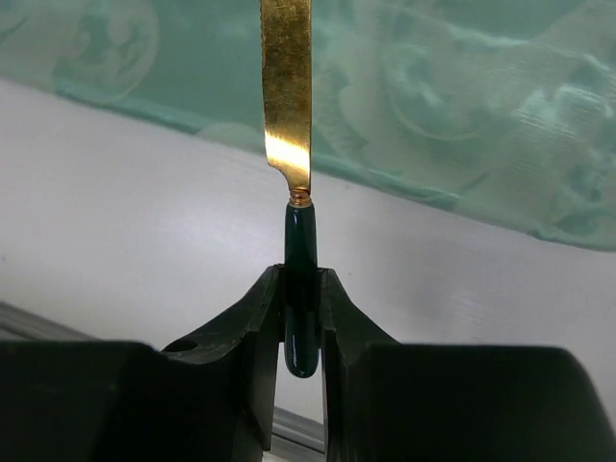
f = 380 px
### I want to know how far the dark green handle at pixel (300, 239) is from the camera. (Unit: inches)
Around 5.2 inches.

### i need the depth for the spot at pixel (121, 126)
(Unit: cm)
About 26.9 centimeters.

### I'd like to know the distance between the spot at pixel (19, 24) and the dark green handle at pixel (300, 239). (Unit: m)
Best guess: 0.275 meters.

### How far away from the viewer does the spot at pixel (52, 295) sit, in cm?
I'd estimate 32.7 centimeters.

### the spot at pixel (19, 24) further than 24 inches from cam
no

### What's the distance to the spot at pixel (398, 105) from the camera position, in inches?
The spot at pixel (398, 105) sits about 8.9 inches away.

